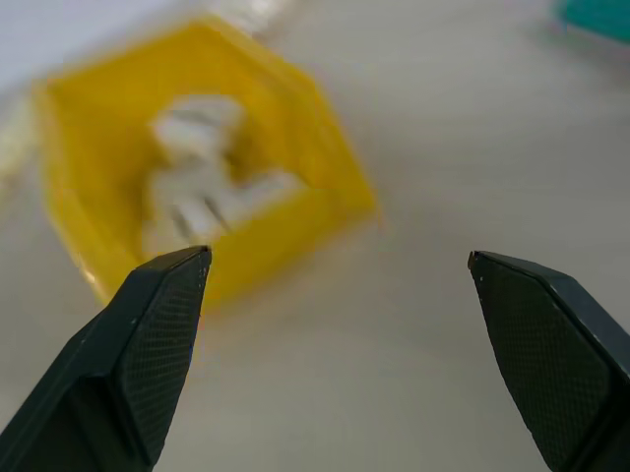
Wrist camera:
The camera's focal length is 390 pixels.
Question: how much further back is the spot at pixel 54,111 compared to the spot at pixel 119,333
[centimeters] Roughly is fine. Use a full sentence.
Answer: How much farther the spot at pixel 54,111 is than the spot at pixel 119,333 from the camera: 16 cm.

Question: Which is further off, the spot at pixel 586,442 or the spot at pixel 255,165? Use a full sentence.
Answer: When the spot at pixel 586,442 and the spot at pixel 255,165 are compared by camera distance, the farther is the spot at pixel 255,165.

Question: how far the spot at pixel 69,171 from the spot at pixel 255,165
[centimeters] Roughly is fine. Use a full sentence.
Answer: The spot at pixel 69,171 and the spot at pixel 255,165 are 11 cm apart.

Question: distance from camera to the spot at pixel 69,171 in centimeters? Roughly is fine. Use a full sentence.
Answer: Relative to the camera, the spot at pixel 69,171 sits at a depth of 17 cm.

